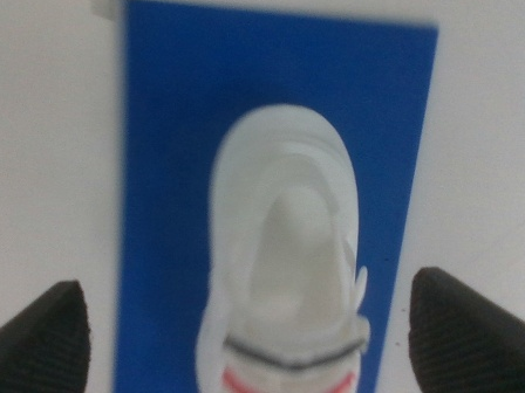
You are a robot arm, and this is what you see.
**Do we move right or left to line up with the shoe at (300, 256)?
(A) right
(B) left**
(A) right

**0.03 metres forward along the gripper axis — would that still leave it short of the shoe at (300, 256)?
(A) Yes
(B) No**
(A) Yes

